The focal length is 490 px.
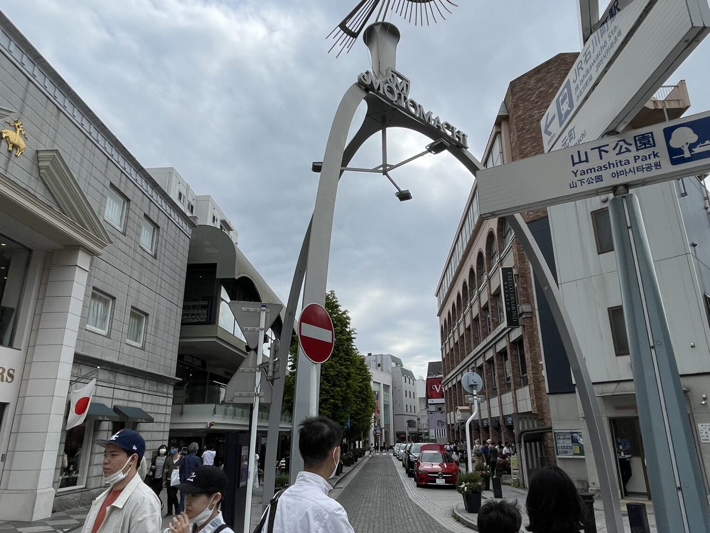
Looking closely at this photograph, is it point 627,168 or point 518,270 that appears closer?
point 627,168

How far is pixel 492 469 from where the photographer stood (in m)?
18.4

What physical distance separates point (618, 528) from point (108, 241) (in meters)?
15.9

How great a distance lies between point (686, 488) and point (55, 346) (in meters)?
15.7

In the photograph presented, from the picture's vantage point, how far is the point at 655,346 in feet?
7.32

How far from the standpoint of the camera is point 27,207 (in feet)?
41.7

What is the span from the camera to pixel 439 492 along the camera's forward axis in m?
21.0

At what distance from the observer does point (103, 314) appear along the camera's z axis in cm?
1716

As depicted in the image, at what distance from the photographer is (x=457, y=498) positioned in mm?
18155

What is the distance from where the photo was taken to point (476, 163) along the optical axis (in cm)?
837

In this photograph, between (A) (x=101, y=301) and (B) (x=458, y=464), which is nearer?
(A) (x=101, y=301)

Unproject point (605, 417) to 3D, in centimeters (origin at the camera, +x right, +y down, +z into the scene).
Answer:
(881, 529, 1670)

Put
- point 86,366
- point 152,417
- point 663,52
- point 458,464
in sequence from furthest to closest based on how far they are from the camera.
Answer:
point 458,464 → point 152,417 → point 86,366 → point 663,52

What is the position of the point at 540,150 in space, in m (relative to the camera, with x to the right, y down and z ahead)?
(8.00, -4.95, 20.88)

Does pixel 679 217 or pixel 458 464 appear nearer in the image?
pixel 679 217

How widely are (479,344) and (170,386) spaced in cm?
1902

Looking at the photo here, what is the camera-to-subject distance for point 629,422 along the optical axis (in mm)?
16819

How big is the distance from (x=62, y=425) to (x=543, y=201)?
15.4m

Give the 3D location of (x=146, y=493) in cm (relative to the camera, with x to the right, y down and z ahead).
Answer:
(-127, 139, 302)

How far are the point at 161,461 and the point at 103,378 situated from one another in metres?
3.36

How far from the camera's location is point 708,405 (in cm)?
1427

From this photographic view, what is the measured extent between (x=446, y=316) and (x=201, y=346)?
29.0m

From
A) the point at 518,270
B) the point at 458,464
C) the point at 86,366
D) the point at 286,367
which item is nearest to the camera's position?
the point at 286,367
